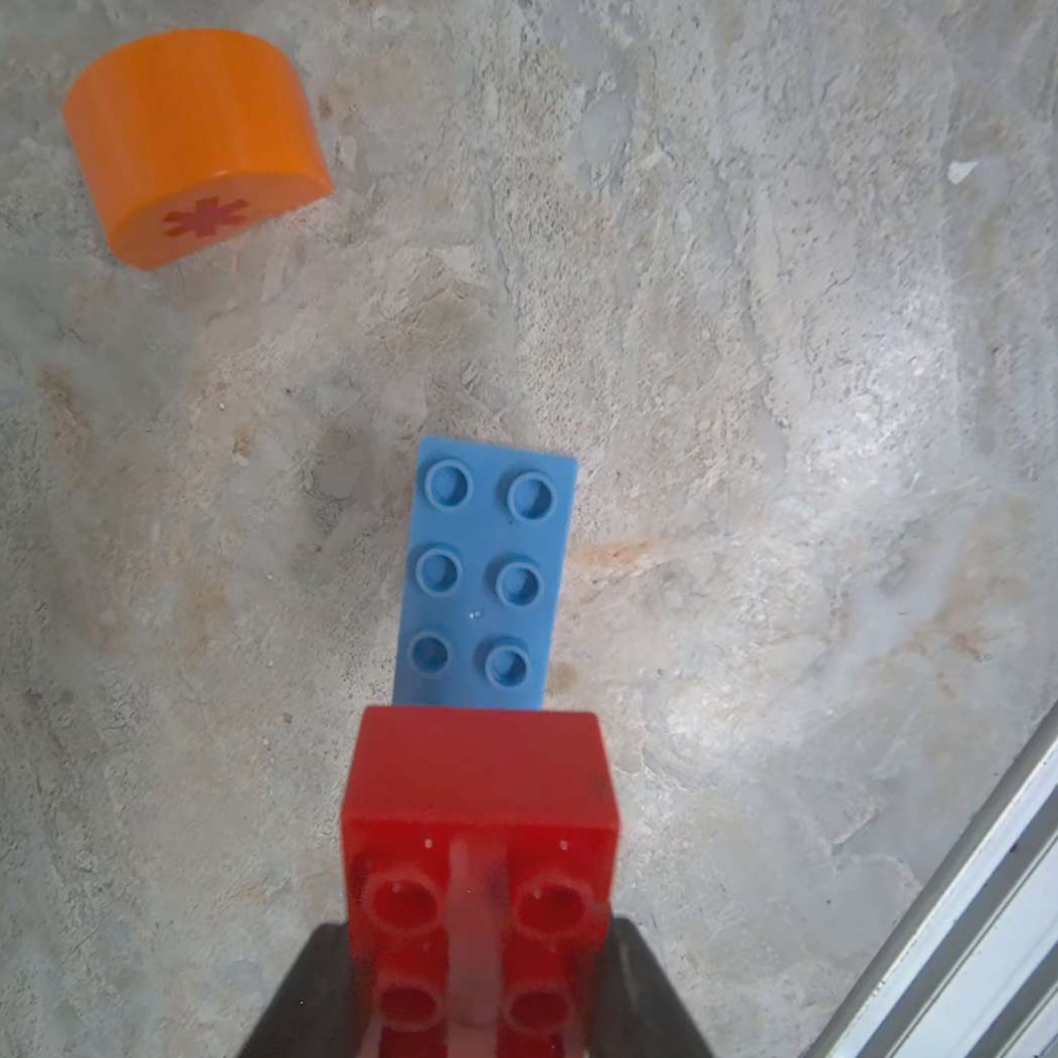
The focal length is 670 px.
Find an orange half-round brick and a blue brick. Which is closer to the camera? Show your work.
Orange half-round brick: pixel (194, 138), depth ≈ 16.0 cm
Blue brick: pixel (484, 576), depth ≈ 12.9 cm
Compare the depths: 12.9 < 16.0
Closer: blue brick
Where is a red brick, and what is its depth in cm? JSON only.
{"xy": [477, 775], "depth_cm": 8.4}
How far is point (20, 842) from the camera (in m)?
0.25
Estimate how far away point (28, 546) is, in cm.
22.2
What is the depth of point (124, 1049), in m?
0.27
